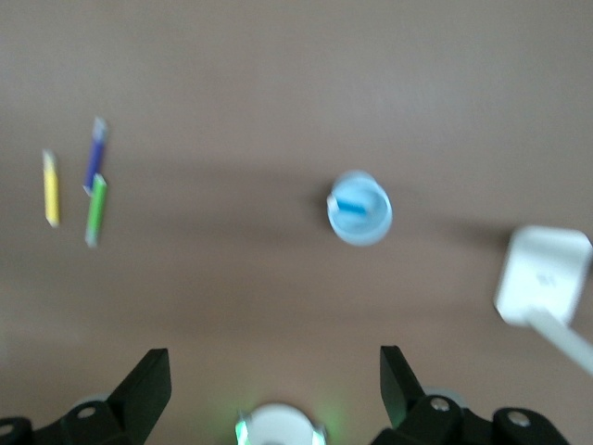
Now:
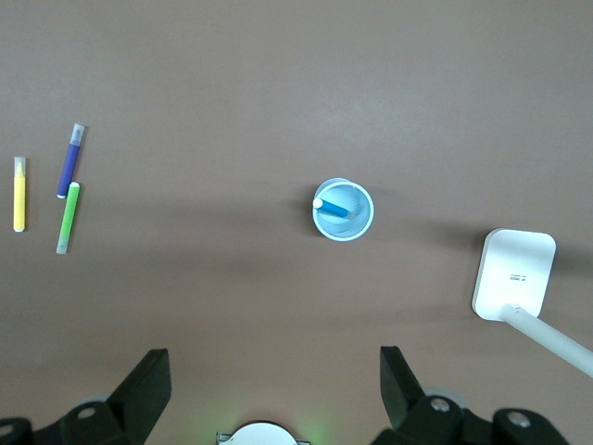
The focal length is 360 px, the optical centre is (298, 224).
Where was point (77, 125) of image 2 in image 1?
[99, 120]
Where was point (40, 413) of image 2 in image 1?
[81, 386]
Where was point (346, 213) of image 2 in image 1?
[362, 213]
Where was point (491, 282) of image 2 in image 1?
[516, 282]
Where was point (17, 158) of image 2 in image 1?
[45, 151]
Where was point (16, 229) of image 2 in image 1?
[50, 222]
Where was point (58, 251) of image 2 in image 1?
[89, 244]
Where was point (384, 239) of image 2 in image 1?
[403, 236]
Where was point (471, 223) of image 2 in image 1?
[497, 221]
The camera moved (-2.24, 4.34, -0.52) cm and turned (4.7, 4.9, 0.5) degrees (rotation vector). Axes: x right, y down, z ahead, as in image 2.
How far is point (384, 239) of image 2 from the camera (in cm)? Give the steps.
In image 1: (403, 236)
Lens distortion: small
With the camera's turn undone = (403, 236) rotated by (-4.7, -4.9, -0.5) degrees = (371, 264)
Parallax in y = 264 - 239 = 25 px
Pixels from centre = 264 - 224 = 40 px
Depth = (focal length × move down - pixels from centre × move ahead) / parallax = (360 × 4.34 - 40 × (-0.52)) / 25 = (1562.4 - (-20.8)) / 25 = 1583.2 / 25 = 63.3 cm
